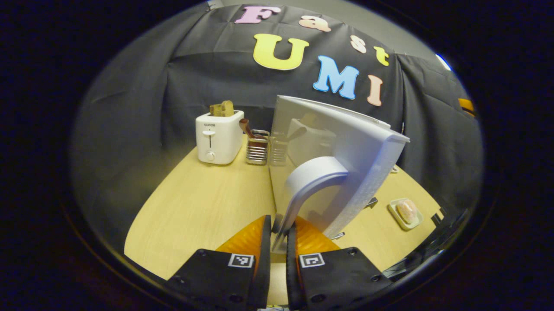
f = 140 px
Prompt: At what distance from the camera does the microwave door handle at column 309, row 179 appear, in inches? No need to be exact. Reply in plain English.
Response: Relative to the camera, the microwave door handle at column 309, row 179 sits at a depth of 3 inches.

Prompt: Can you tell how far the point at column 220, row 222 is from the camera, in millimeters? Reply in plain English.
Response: The point at column 220, row 222 appears at a camera distance of 248 millimeters.

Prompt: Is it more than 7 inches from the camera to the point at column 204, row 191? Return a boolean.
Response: True

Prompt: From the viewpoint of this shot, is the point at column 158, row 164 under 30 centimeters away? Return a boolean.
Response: False

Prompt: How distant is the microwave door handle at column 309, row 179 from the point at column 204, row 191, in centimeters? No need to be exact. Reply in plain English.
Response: The estimated distance from the microwave door handle at column 309, row 179 to the point at column 204, row 191 is 33 centimeters.

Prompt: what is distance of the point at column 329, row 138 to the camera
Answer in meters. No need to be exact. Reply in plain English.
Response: The point at column 329, row 138 appears at a camera distance of 0.10 meters.

